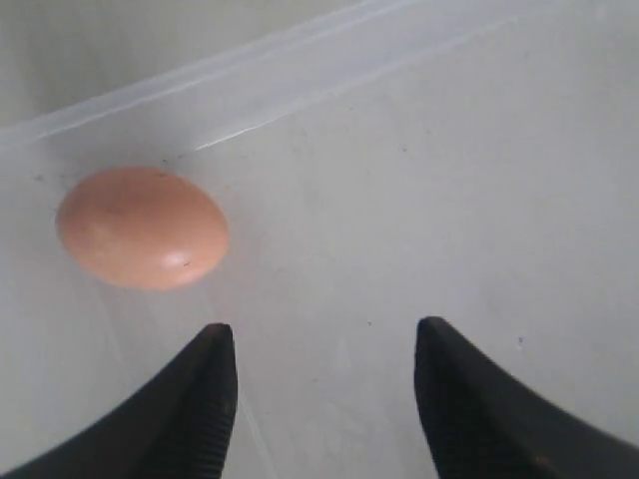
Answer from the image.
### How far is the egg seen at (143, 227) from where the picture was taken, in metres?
0.157 metres

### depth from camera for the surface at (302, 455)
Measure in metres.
0.206 metres

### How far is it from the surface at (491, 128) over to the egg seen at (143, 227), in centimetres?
15.7 centimetres

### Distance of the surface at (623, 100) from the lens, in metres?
0.233 metres

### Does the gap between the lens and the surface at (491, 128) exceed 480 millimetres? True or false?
false

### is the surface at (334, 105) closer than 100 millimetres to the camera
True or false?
false

